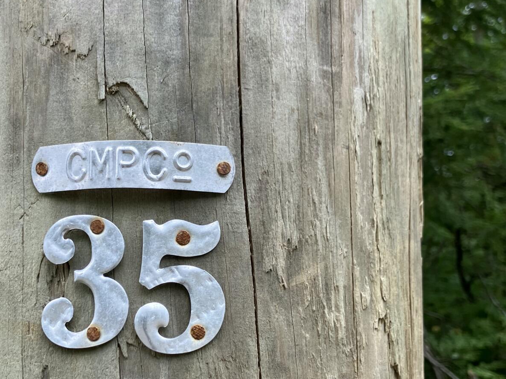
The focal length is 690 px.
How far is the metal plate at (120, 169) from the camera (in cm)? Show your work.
Endpoints: (31, 166), (234, 166)
Actual size ≈ 7.8 cm
Size in pixels = 234 - 31 = 203 px
Depth = focal length × actual size / size in pixels = 690 × 7.8 / 203 = 26.5 cm
